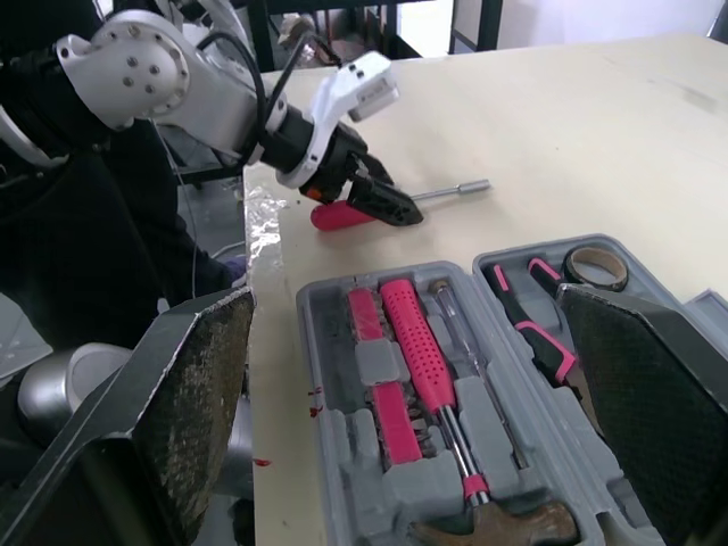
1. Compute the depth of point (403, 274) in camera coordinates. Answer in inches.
12.5 in
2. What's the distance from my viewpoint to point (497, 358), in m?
0.265 m
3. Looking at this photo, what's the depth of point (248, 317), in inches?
3.8 in
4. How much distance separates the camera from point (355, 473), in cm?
22.3 cm
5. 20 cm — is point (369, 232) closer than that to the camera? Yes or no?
No
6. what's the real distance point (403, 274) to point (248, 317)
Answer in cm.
22.7 cm
